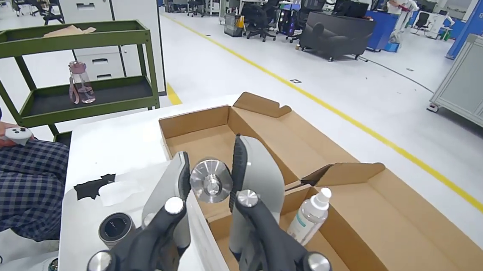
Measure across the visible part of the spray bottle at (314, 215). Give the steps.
Real size ≈ 4.2 cm
Opposite edges: (300, 206), (323, 222)
Size in pixels = sqrt((323 - 300)^2 + (222 - 206)^2) = 28 px
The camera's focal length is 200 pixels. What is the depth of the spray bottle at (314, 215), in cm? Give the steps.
Depth = focal length * real size / size in pixels = 200 * 4.2 / 28 = 30.0 cm
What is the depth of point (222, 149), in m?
0.56
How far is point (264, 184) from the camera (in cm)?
10.1
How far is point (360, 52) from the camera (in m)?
3.43
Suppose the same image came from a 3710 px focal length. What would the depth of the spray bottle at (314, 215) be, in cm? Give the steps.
Depth = focal length * real size / size in pixels = 3710 * 4.2 / 28 = 556.5 cm
